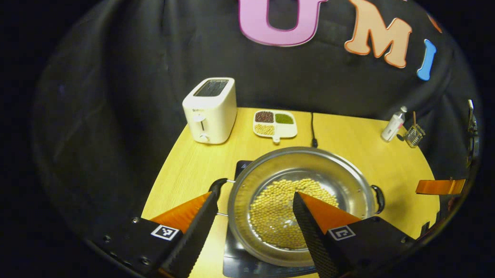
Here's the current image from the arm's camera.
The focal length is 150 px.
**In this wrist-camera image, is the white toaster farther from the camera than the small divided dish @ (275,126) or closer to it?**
Closer.

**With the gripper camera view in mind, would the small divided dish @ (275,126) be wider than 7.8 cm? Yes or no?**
Yes.

